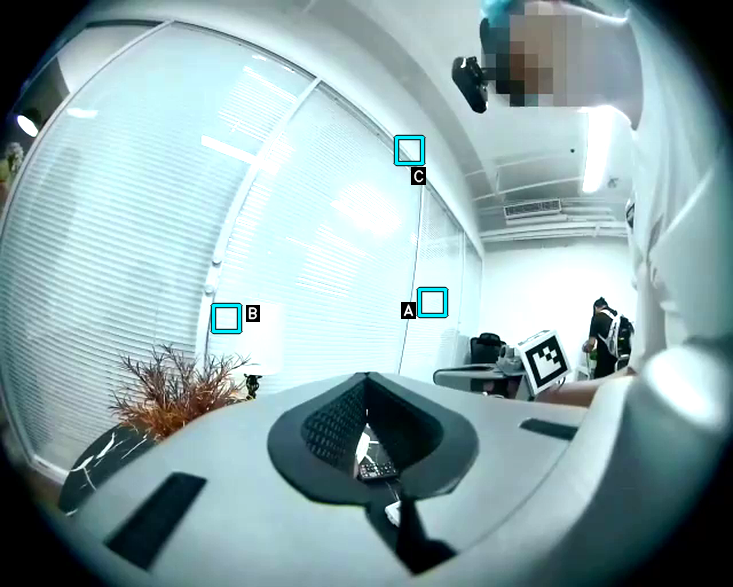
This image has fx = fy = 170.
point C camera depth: 1142mm.
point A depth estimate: 1352mm.
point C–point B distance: 1603mm.
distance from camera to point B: 474mm.
